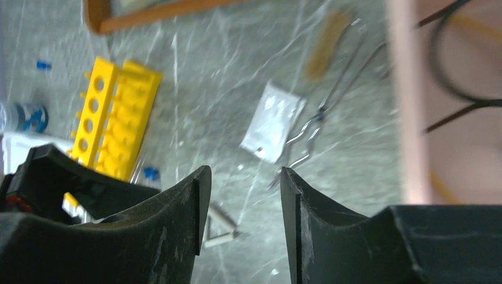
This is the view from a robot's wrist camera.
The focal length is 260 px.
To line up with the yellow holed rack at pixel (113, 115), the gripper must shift left.
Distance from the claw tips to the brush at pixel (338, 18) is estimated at 26.4 centimeters.
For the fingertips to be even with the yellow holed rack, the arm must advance 24.6 centimeters.
